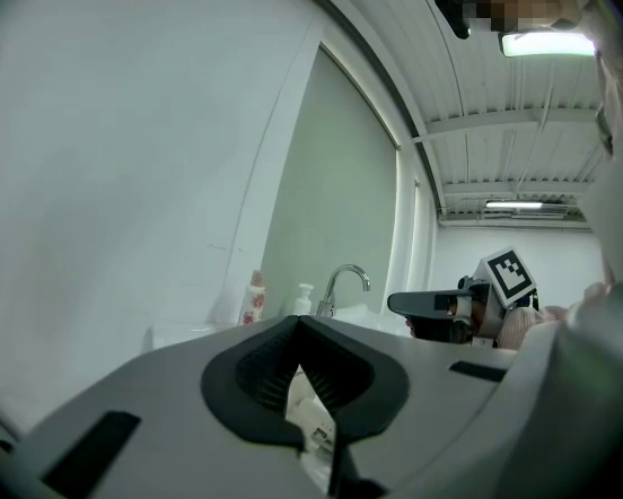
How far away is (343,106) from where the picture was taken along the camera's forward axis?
36.28 inches

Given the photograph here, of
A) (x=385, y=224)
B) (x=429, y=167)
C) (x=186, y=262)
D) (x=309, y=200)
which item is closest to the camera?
(x=186, y=262)

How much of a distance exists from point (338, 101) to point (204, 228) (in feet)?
3.759

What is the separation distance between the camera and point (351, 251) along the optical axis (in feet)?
3.438

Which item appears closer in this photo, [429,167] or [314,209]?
[314,209]

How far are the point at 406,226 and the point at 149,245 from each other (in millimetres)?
1851

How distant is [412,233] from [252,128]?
5.627 ft

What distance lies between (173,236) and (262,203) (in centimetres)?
23.7

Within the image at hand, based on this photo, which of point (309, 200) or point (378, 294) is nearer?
point (309, 200)

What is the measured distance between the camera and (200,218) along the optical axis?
0.333 metres

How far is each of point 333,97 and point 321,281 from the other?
112.3 cm

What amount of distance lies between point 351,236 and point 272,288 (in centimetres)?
59.9

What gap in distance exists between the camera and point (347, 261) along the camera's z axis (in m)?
1.022

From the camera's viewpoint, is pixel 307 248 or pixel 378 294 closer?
pixel 307 248

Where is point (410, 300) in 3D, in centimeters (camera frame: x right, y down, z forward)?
(11.9, 6.3, 19.0)

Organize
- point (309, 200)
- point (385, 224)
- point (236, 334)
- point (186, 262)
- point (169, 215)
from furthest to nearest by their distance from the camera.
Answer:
point (385, 224) > point (309, 200) > point (186, 262) > point (169, 215) > point (236, 334)

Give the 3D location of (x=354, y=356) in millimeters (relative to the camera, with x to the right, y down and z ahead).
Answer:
(19, 46, 68)

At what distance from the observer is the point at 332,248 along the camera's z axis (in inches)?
35.55

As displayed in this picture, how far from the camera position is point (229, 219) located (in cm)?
38.2

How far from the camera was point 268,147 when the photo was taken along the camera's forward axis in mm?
429

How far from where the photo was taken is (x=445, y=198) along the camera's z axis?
2.618 m

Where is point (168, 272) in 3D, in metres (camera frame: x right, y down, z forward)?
(-0.305, 0.056, 0.296)

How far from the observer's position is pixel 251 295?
33.0 cm
